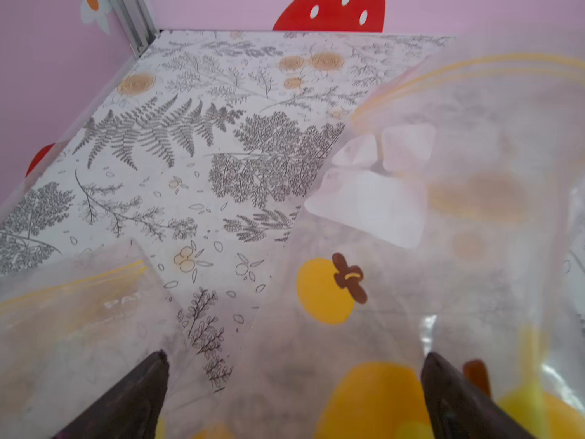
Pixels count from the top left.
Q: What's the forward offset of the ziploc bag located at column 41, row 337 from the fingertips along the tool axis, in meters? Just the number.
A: 0.043
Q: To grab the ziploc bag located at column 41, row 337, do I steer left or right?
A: left
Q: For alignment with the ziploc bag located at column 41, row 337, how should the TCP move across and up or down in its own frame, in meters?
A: left by 0.149, then down by 0.040
